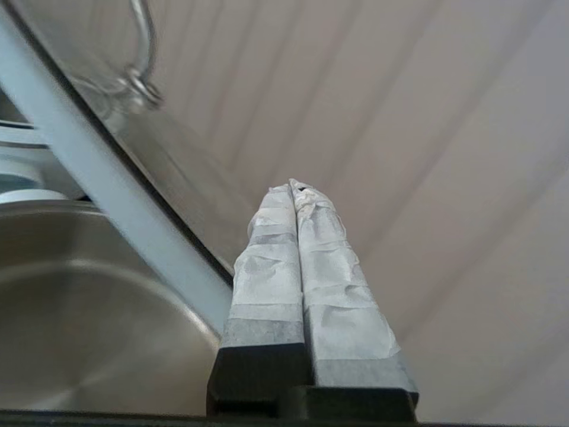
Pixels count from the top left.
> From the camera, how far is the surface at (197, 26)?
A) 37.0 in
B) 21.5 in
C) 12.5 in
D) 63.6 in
B
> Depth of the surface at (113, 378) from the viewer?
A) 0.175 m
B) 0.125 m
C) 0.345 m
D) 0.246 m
C
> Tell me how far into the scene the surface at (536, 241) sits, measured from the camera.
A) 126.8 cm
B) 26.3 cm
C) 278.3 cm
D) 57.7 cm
B
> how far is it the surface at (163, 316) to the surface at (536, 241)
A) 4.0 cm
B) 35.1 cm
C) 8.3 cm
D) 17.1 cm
B
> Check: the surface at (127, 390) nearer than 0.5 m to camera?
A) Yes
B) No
A
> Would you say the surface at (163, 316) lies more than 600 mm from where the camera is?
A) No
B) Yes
A
